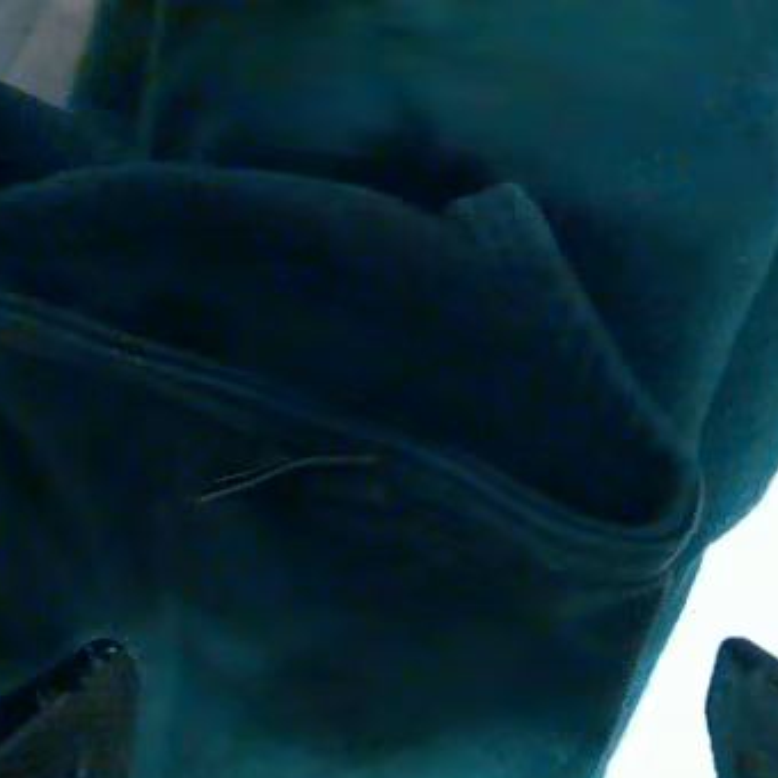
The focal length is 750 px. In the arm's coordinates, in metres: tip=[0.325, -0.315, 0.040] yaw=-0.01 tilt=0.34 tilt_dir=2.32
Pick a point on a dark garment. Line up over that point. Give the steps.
Dark garment: at (307, 351)
Going straight down, the gripper lands at: (462, 540)
Gap right in the image ~ -0.018 m
Gap up in the image ~ 0.039 m
Image right, in the arm's axes = (cos(yaw), sin(yaw)) = (cos(-0.01), sin(-0.01)) = (1.000, -0.010)
Image up, in the arm's axes = (-sin(yaw), cos(yaw)) = (0.010, 1.000)
Move = gap right * image right + gap up * image up = -0.018 * (1.000, -0.010) + 0.039 * (0.010, 1.000) = (-0.018, 0.039) m
Goal = tip + move = (0.325, -0.315) + (-0.018, 0.039) = (0.307, -0.276) m
Length of the move = sqrt((-0.018)**2 + 0.039**2) = 0.043 m
Lined up before moving (within 0.02 m)? 0.043 >= 0.02, so no
